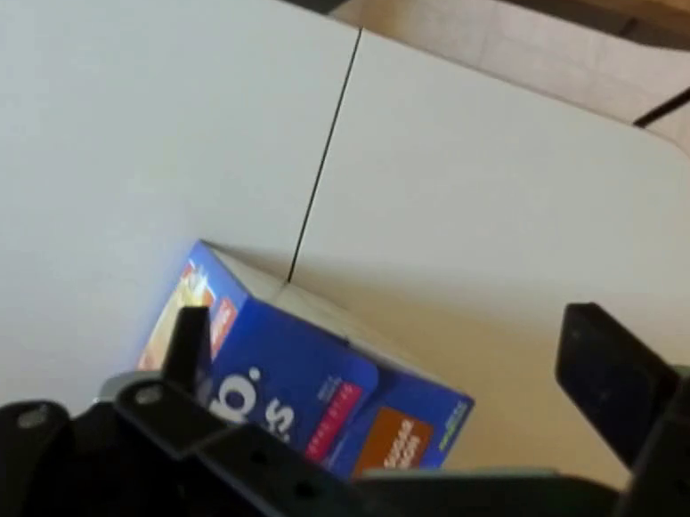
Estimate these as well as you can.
Query: How far does the camera sit from the spot at pixel x=555, y=316? No need to be exact.
Result: It's roughly 41 cm from the lens.
Query: Need the farther of the spot at pixel x=572, y=228 and the spot at pixel x=350, y=493 from the camera.
Result: The spot at pixel x=572, y=228 is the farther one.
Query: quick q: the spot at pixel x=85, y=425 farther from cam than the spot at pixel x=65, y=148? True or false?
Result: False
Query: Check the photo: how much farther is the spot at pixel x=637, y=268 than the spot at pixel x=374, y=357? No need to be exact.
Result: About 19 cm further away.
Query: How far is it from the spot at pixel x=637, y=268 over to the spot at pixel x=572, y=228? No need to be exact.
Result: Estimated: 5 cm.
